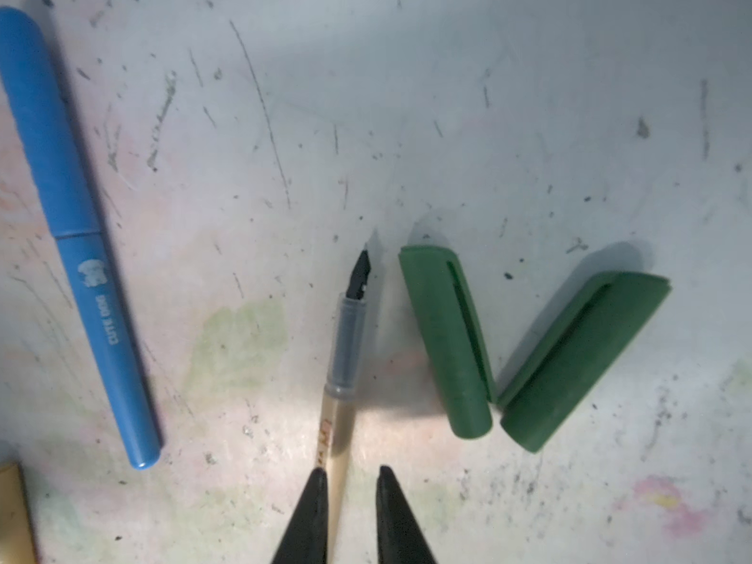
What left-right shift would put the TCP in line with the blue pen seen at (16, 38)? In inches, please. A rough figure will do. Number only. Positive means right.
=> -4
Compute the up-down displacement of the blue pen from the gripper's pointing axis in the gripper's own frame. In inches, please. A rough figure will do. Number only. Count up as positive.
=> +4
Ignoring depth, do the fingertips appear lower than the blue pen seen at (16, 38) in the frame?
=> yes
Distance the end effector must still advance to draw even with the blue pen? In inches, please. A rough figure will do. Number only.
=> 2
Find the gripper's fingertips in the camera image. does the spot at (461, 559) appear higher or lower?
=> lower
